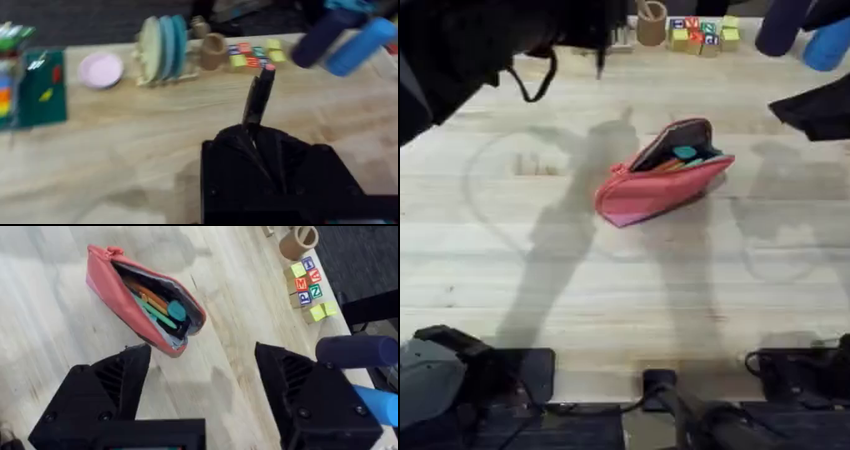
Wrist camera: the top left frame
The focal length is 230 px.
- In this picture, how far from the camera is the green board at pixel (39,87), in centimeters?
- 42.4 cm
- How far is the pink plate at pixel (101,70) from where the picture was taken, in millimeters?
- 458 mm
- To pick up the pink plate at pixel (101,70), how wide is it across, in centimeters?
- 8.6 cm
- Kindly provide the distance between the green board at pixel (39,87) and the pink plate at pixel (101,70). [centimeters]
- 11.3 cm
